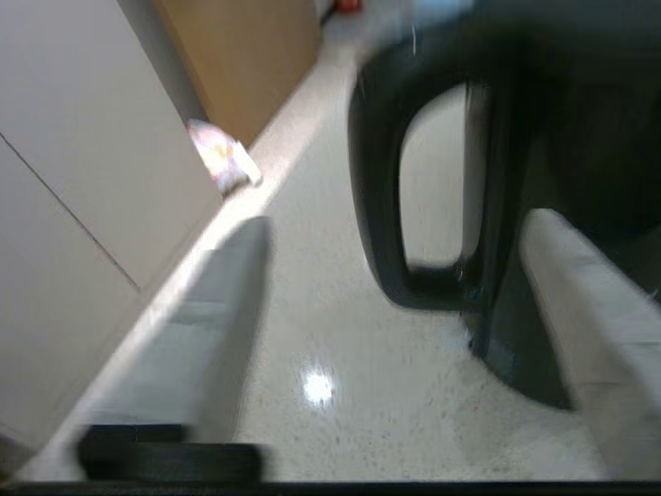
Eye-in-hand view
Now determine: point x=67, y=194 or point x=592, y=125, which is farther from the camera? Point x=67, y=194
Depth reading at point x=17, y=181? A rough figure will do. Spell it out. Forty-six inches
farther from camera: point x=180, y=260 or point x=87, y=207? Point x=180, y=260
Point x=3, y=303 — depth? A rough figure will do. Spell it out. Forty-six inches
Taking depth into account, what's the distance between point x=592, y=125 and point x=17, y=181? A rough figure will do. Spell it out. Fifty-three inches
